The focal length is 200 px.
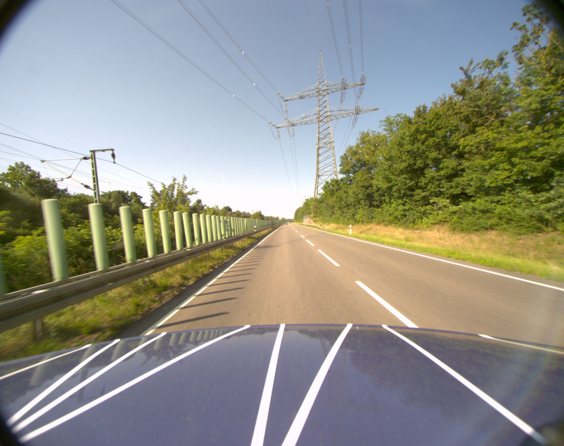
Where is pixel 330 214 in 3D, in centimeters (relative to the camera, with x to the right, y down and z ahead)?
(1067, -235, 4456)

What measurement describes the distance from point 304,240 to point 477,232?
10.7m

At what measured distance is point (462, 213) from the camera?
1176 centimetres

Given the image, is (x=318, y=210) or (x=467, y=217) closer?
(x=467, y=217)

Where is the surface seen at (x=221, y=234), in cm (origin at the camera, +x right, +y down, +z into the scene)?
(-326, 51, 1044)

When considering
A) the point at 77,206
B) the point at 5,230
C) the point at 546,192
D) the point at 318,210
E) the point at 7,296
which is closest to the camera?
the point at 7,296

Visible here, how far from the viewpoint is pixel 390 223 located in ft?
62.9

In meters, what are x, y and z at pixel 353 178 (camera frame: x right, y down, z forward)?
(10.44, -6.88, 29.18)

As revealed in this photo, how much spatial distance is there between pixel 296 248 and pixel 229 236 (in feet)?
13.8

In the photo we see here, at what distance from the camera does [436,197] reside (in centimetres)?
1414

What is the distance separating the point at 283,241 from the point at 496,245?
1271 cm

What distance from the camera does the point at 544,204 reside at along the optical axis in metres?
7.87

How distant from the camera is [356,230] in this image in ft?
81.5

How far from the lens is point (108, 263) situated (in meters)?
6.47

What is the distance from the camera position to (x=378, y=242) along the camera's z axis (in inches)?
552

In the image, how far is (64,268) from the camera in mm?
5232

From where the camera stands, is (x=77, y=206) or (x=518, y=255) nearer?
(x=518, y=255)

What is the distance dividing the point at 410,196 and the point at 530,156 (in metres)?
8.43

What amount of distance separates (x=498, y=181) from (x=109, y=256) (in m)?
16.4

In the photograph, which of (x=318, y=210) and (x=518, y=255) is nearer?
(x=518, y=255)

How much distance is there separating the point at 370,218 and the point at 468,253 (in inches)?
582

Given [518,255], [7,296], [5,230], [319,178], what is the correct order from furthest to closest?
[319,178] > [5,230] > [518,255] > [7,296]

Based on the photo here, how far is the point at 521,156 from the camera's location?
8.37 m
